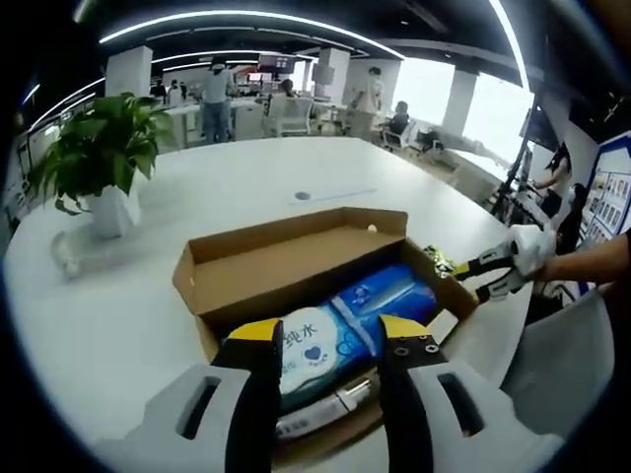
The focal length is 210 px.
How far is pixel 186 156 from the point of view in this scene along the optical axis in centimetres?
68.3

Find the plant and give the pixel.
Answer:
(104, 148)

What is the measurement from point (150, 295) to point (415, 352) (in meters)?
0.358

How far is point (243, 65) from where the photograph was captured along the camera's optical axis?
455.7 centimetres

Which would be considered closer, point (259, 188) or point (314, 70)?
point (259, 188)

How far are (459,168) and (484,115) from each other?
10.031 feet

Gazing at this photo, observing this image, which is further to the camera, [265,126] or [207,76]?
[265,126]

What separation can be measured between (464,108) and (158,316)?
5634mm

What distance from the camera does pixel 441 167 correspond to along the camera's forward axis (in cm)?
390.5

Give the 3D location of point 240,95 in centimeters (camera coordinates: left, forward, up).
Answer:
(221.4, 436.3, 351.3)

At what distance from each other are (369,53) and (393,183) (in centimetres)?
652.9

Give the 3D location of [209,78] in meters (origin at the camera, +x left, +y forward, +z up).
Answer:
(1.372, 1.731, 1.797)

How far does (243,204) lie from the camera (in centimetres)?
46.1

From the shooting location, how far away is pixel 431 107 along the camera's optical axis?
4092 mm

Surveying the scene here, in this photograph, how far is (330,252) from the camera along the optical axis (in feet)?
0.951

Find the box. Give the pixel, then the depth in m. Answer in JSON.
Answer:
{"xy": [296, 266], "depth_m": 0.253}

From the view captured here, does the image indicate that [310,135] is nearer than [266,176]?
No

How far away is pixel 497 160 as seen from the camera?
10.580 ft

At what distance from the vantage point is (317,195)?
542 mm
